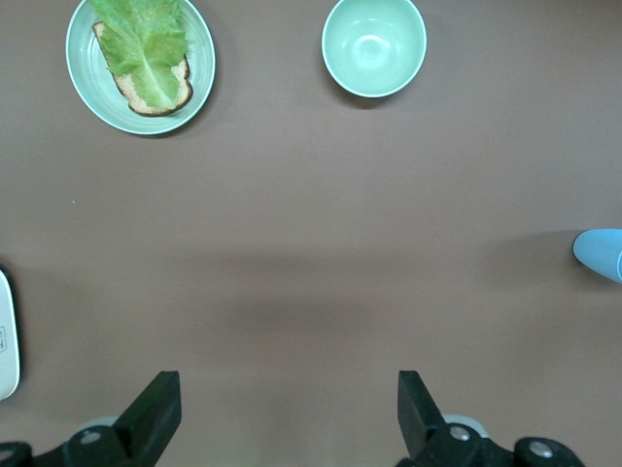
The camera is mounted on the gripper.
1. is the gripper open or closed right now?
The gripper is open.
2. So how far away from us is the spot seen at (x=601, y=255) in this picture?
approximately 53 cm
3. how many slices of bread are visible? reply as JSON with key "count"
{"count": 1}
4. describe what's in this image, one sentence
A black two-fingered gripper is over a grey-brown surface with a plate of bread and lettuce, an empty mint-green bowl, a blue rounded object at the right edge and a white object at the left edge.
